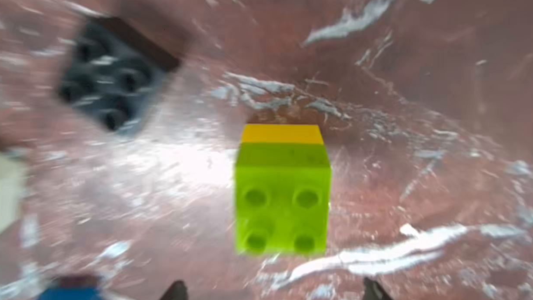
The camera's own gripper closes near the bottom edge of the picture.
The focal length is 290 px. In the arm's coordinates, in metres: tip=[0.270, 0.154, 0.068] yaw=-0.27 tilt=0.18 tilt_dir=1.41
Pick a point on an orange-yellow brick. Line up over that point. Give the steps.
Orange-yellow brick: pixel (282, 135)
Spot straight below the gripper: (277, 207)
Offset right in the picture ~ 0.001 m
Offset up in the picture ~ 0.040 m
Picture right, in the arm's axes = (cos(yaw), sin(yaw)) = (cos(-0.27), sin(-0.27)) = (0.964, -0.267)
Picture up, in the arm's axes = (-sin(yaw), cos(yaw)) = (0.267, 0.964)
Move = offset right * picture right + offset up * picture up = 0.001 * (0.964, -0.267) + 0.040 * (0.267, 0.964) = (0.012, 0.038) m
New position = tip + move = (0.270, 0.154) + (0.012, 0.038) = (0.282, 0.192) m
Distance to move = sqrt(0.012**2 + 0.038**2) = 0.040 m
Lined up to begin with (within 0.02 m)? 0.040 >= 0.02, so no
